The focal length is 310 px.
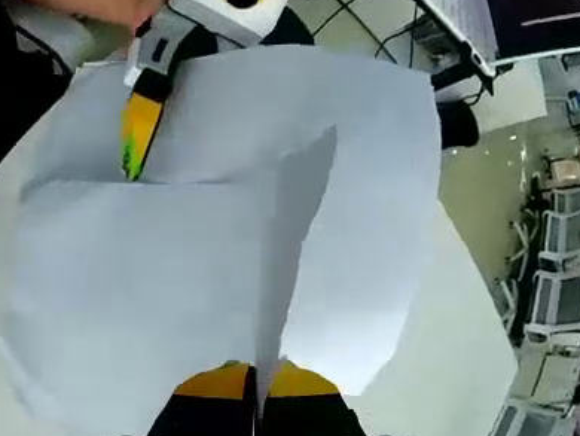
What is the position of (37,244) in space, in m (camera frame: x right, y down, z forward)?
(-0.207, 0.022, 0.197)

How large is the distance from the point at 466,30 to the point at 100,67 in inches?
17.60

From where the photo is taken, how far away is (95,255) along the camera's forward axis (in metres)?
0.218

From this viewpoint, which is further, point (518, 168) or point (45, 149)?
point (518, 168)

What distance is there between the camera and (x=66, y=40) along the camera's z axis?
0.284 m

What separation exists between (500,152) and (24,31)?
3385 mm

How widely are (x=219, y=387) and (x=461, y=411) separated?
676 millimetres

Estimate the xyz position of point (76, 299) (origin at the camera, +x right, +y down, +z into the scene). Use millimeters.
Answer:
(-175, 68, 209)

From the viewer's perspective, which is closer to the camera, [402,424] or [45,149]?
[45,149]

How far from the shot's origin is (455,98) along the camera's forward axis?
1.584m

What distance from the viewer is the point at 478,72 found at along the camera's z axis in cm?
35.8

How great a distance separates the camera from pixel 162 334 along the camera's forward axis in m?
0.233

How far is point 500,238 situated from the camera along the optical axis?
7.615 ft

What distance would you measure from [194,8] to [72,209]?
185 millimetres

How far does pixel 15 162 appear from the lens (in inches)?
7.42

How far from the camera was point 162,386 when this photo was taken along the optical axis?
0.236m

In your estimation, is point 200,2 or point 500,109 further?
point 500,109
